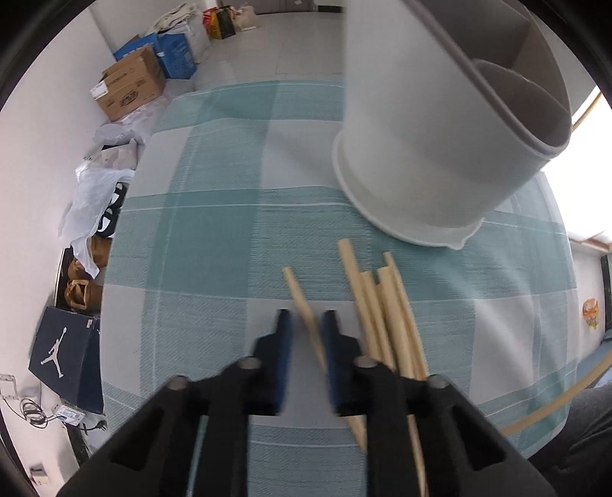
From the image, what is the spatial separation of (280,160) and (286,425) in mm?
169

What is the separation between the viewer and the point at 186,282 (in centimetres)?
13.1

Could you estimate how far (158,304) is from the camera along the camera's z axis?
126 mm

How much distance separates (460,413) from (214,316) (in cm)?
12.6

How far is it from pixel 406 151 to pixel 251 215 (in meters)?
0.099

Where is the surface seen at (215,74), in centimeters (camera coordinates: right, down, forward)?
(-44.5, -91.8, 82.6)

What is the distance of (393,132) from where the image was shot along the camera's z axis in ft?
0.238

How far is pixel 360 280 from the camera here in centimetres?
12.9

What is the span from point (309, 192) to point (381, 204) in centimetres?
5.0

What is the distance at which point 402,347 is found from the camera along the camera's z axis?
115 millimetres

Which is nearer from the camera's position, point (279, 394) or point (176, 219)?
point (279, 394)

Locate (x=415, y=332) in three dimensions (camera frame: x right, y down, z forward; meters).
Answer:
(0.062, 0.041, 0.118)

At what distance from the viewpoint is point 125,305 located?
125 mm

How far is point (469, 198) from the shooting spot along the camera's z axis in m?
0.079

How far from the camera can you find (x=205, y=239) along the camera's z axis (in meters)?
0.138

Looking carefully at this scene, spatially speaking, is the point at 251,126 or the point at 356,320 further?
the point at 251,126

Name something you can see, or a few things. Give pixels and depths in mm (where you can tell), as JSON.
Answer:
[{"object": "shoebox", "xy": [65, 352]}, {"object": "white utensil holder", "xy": [432, 126], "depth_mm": 57}, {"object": "teal checked tablecloth", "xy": [214, 229], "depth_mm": 140}]

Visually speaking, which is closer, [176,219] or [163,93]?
[176,219]
